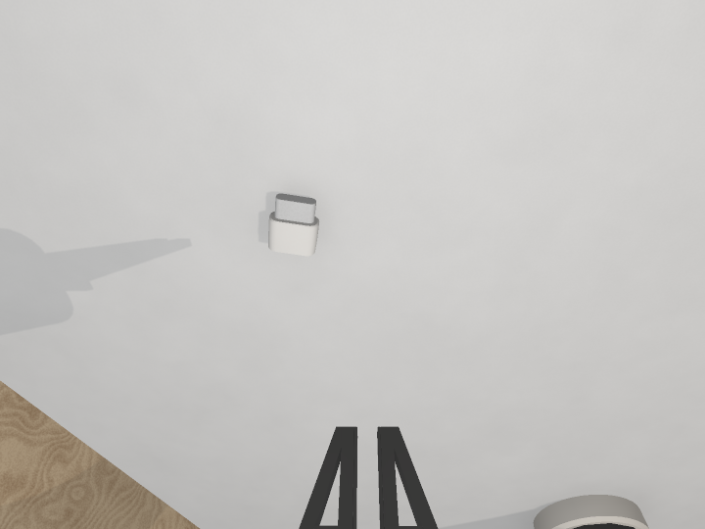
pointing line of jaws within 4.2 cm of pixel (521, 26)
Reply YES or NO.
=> NO
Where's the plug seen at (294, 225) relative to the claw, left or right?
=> Left
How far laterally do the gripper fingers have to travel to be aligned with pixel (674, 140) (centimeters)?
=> Right 13.4 cm
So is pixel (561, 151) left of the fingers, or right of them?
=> Right
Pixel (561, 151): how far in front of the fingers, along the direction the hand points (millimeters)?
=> About 122 mm
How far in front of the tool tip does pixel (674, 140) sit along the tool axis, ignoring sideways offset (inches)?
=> About 4.8 in
